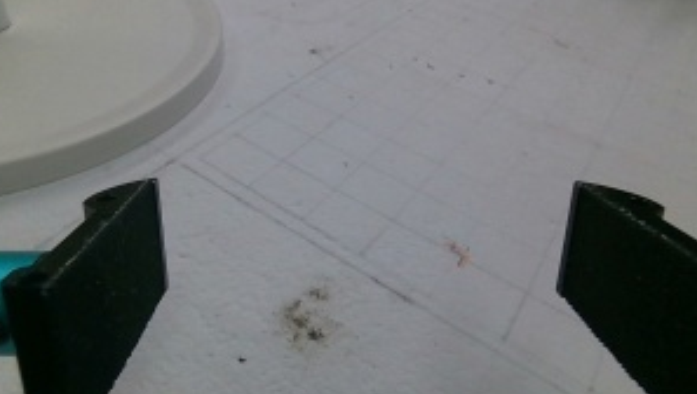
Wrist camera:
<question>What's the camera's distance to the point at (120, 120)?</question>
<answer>17.9 centimetres</answer>
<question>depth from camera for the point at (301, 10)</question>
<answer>29.4 centimetres</answer>
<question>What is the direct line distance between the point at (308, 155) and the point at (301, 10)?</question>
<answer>13.6 centimetres</answer>
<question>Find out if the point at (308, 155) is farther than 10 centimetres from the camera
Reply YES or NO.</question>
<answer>YES</answer>
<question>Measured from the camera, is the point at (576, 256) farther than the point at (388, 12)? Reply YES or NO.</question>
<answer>NO</answer>
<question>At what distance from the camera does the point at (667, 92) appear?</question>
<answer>27.5 centimetres</answer>
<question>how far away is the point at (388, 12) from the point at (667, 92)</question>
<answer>15.6 centimetres</answer>
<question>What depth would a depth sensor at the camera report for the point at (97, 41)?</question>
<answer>21.9 centimetres</answer>
